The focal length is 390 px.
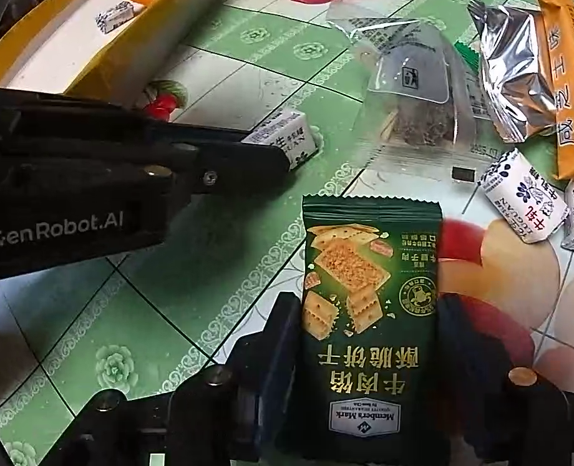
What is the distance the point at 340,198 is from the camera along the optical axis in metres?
0.144

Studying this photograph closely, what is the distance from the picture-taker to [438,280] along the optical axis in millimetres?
131

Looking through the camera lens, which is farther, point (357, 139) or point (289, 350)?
point (357, 139)

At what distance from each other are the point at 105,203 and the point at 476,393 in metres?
0.091

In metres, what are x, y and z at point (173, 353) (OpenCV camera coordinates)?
(-0.044, 0.045, 0.135)

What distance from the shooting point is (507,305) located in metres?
0.120

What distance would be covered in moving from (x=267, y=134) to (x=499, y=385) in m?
0.124

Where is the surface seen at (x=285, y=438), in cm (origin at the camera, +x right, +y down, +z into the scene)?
(-0.3, 6.4, 10.9)

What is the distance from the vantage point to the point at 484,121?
0.463 feet

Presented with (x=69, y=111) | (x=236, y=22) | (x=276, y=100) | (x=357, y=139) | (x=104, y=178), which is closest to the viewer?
(x=104, y=178)

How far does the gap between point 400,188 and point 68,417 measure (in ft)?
0.562

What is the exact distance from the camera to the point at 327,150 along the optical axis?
0.565ft

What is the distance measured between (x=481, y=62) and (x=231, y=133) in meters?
0.116

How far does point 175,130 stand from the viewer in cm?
13.9

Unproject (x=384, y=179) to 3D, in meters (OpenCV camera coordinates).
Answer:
(0.041, -0.023, 0.159)

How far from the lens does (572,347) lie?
0.345 ft

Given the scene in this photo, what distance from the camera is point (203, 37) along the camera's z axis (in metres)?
0.254

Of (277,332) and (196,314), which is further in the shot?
(196,314)

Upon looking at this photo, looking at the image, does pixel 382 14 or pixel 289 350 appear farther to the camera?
pixel 382 14

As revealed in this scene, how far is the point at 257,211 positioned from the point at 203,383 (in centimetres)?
9.1

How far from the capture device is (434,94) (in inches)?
5.32

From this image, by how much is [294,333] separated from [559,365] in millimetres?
93

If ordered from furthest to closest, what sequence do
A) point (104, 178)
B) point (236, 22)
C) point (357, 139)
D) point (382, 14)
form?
point (236, 22)
point (382, 14)
point (357, 139)
point (104, 178)
